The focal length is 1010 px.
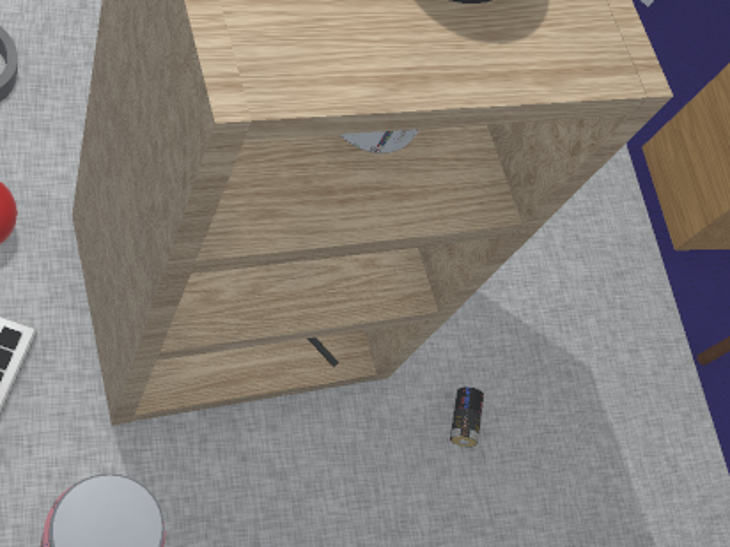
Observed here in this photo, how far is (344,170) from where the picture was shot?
25.62 inches

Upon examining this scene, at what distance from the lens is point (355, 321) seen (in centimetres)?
77.8

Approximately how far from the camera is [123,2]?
606 mm

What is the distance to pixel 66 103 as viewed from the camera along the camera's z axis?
970 millimetres

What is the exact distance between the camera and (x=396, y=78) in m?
0.50

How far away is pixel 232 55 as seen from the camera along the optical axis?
0.47 meters

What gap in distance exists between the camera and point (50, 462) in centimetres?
82.3
